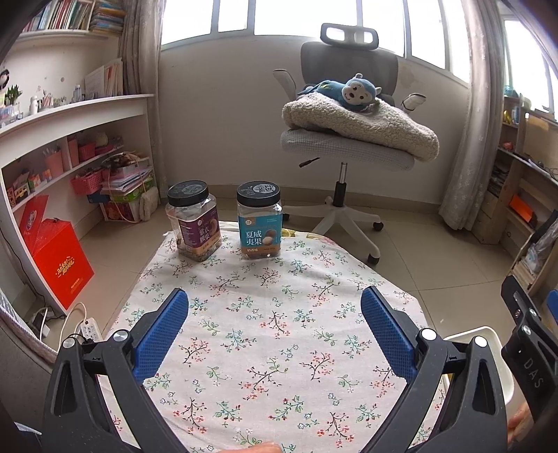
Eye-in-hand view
Which has the larger depth value, the spot at pixel [219, 157] or the spot at pixel [201, 341]?
A. the spot at pixel [201, 341]
B. the spot at pixel [219, 157]
B
Determine the distance from the spot at pixel [200, 163] to the table at [272, 348].
A. 23.3 in
B. 5.1 in
C. 49.6 in
D. 11.0 in
C
depth from camera for the table at [272, 348]
A. 12.3 in
B. 23.3 in
C. 43.9 in
D. 6.5 in
A
In terms of distance to the camera, which is greater: the spot at pixel [241, 189] or the spot at pixel [200, 163]?
A. the spot at pixel [200, 163]
B. the spot at pixel [241, 189]
A
what depth is the spot at pixel [300, 173] at
A. 33.0 in
B. 51.7 in
B
What's the distance from my viewpoint to the spot at pixel [433, 239]?
A. 71.9 in
B. 41.4 in
C. 13.8 in
D. 23.9 in
B
Compute the depth of the spot at pixel [92, 232] in camera coordinates.
A. 60.6 in
B. 39.6 in
B
How much distance lies between the spot at pixel [241, 189] and the spot at pixel [201, 341], point to point?
A. 12.3 in
B. 1.3 in
C. 2.7 in
D. 5.8 in
A
